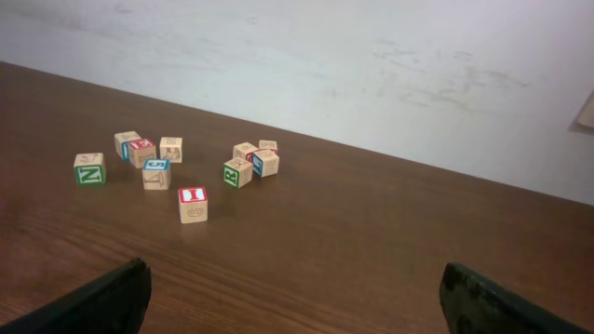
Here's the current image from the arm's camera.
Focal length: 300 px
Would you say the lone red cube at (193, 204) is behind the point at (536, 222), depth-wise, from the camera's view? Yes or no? no
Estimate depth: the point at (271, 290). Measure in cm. 29.0cm or so.
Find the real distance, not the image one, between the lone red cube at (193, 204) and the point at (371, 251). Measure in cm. Roughly 21.5cm.
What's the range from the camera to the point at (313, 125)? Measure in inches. 24.5in, roughly.
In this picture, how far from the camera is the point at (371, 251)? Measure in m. About 0.360m from the camera.
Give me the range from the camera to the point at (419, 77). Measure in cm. Maybe 53.9cm.
